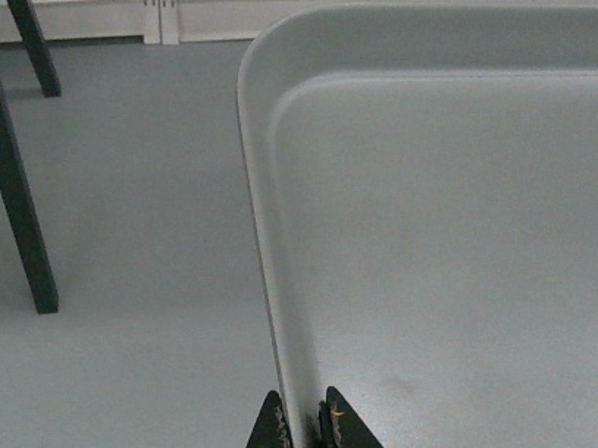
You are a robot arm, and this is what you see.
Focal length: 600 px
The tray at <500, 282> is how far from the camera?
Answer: 12.6 cm
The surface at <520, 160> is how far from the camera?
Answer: 14.9 cm
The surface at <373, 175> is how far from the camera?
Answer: 14.1 cm
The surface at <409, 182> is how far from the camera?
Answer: 14.1 cm
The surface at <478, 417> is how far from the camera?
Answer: 10.7 cm
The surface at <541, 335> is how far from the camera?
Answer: 11.9 cm
